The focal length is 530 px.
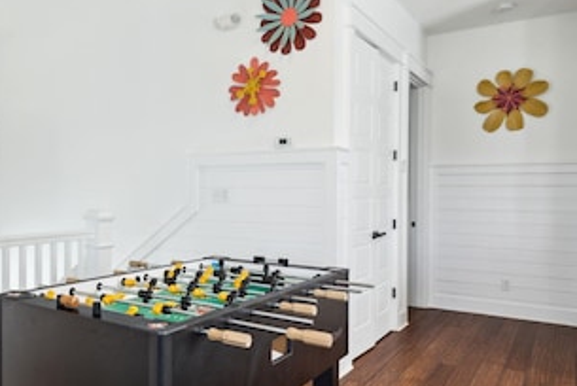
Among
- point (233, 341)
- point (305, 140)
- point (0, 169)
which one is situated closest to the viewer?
point (233, 341)

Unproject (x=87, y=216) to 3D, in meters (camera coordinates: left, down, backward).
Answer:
(1.34, 0.16, -3.32)

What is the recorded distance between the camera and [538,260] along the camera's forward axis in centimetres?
536

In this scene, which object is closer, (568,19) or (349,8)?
(349,8)

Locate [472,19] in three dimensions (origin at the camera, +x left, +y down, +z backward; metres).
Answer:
(-1.56, -1.56, -5.28)

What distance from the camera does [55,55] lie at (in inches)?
183

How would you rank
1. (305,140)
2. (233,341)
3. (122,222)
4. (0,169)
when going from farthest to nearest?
(0,169) > (122,222) > (305,140) > (233,341)

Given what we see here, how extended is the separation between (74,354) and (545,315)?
4.84m

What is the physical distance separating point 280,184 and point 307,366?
170 centimetres

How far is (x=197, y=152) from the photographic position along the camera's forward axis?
384 cm

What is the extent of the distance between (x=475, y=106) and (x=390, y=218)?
5.50 ft

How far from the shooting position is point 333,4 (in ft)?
11.1

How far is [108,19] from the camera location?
170 inches

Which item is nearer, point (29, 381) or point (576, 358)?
point (29, 381)

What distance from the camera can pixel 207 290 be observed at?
1.93 meters

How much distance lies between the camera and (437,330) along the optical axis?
15.9ft

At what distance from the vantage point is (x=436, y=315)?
5420 millimetres

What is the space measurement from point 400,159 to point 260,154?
5.26 feet

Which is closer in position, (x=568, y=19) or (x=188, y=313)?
(x=188, y=313)

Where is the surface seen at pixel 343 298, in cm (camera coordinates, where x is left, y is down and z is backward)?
(-19, 40, -211)

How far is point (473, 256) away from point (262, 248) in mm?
2761

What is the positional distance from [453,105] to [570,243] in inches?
62.6

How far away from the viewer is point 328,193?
339 cm
